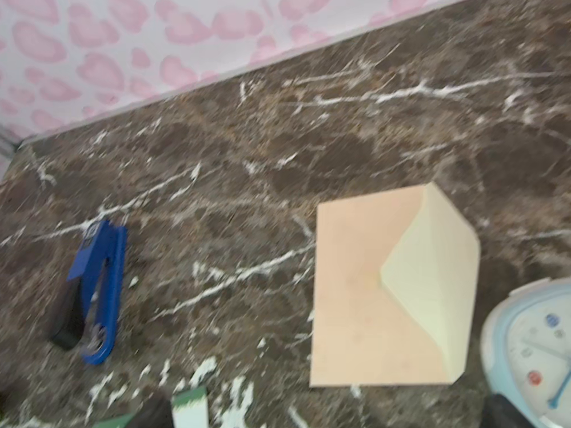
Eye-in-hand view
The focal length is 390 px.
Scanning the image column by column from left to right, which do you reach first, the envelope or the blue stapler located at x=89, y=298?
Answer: the blue stapler
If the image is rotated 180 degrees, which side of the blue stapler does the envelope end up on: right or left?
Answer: left
